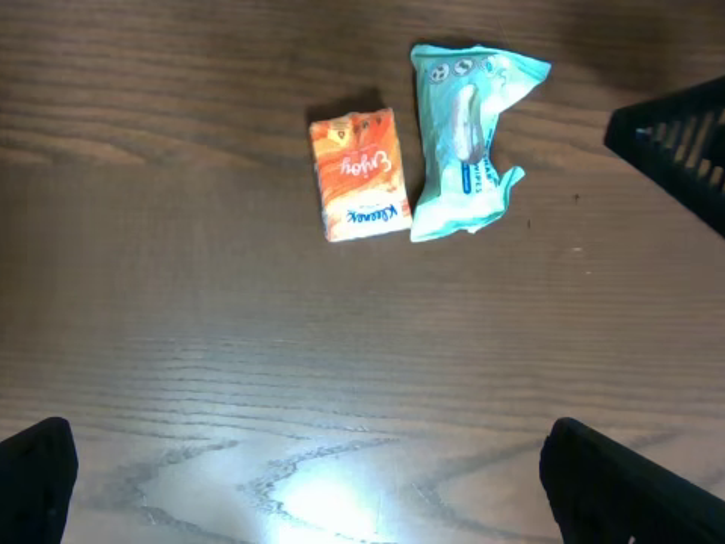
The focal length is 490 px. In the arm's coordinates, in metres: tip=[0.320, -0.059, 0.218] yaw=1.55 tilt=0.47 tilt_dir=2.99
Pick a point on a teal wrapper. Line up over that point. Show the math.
Teal wrapper: pixel (479, 77)
Going straight down, the gripper lands at: (281, 327)
Error right in the image ~ 0.111 m
Error up in the image ~ 0.150 m
Image right, in the arm's axes = (cos(yaw), sin(yaw)) = (cos(1.55), sin(1.55)) = (0.021, 1.000)
Image up, in the arm's axes = (-sin(yaw), cos(yaw)) = (-1.000, 0.021)
Move = error right * image right + error up * image up = 0.111 * (0.021, 1.000) + 0.150 * (-1.000, 0.021) = (-0.148, 0.114) m
Target = tip + move = (0.320, -0.059) + (-0.148, 0.114) = (0.172, 0.055) m
Length of the move = sqrt((-0.148)**2 + 0.114**2) = 0.187 m
Lined up already (within 0.02 m)? 0.187 >= 0.02, so no
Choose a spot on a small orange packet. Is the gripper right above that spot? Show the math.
Small orange packet: pixel (358, 166)
Going straight down, the gripper lands at: (281, 327)
Error right in the image ~ 0.043 m
Error up in the image ~ 0.099 m
Image right, in the arm's axes = (cos(yaw), sin(yaw)) = (cos(1.55), sin(1.55)) = (0.021, 1.000)
Image up, in the arm's axes = (-sin(yaw), cos(yaw)) = (-1.000, 0.021)
Move = error right * image right + error up * image up = 0.043 * (0.021, 1.000) + 0.099 * (-1.000, 0.021) = (-0.098, 0.045) m
Target = tip + move = (0.320, -0.059) + (-0.098, 0.045) = (0.222, -0.014) m
Length of the move = sqrt((-0.098)**2 + 0.045**2) = 0.108 m
Lined up (within 0.02 m)? 0.108 >= 0.02, so no
